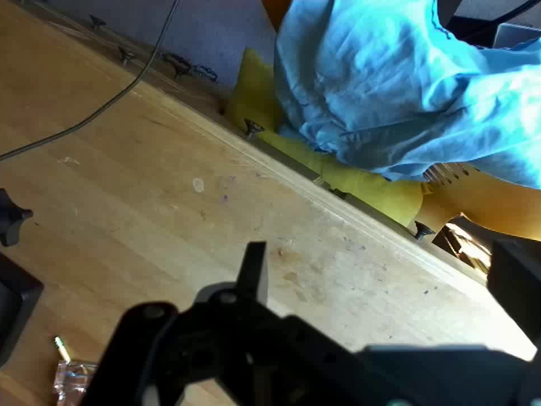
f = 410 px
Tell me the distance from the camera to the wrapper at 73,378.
59.6 centimetres

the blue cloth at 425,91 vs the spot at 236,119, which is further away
the spot at 236,119

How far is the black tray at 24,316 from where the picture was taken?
58.0 centimetres

